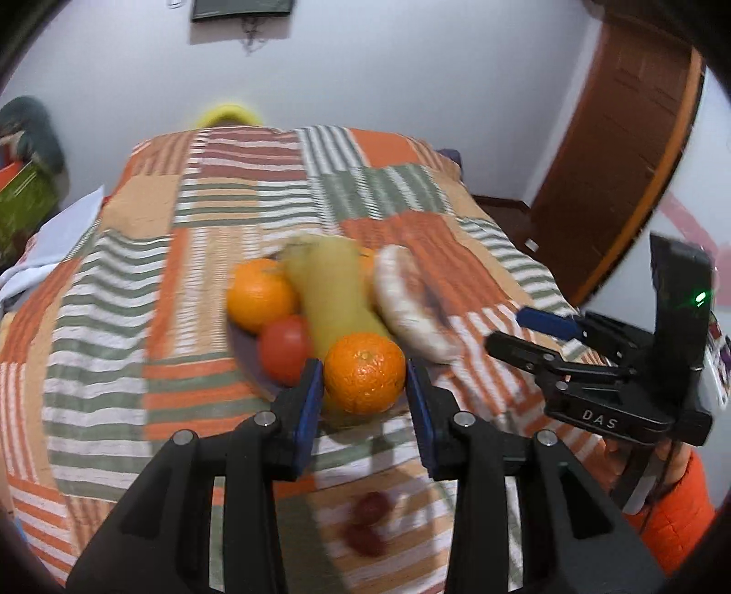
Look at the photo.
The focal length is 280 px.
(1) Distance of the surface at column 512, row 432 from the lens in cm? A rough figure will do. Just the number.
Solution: 21
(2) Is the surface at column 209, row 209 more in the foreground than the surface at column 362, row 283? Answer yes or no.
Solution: No.
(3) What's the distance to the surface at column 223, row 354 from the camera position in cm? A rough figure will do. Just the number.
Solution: 19
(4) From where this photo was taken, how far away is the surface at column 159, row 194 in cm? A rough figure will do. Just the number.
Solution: 29
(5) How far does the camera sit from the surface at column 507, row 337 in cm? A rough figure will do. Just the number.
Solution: 16
